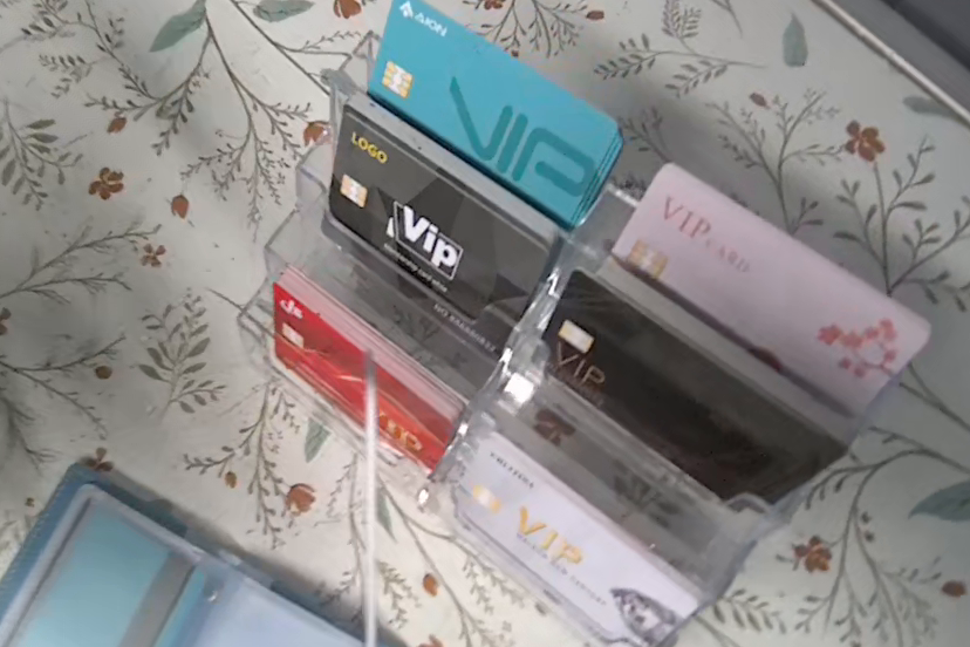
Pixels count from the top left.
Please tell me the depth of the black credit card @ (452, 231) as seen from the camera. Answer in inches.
Around 10.6 in.

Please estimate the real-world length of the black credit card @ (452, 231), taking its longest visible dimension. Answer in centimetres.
Around 8.5 cm.

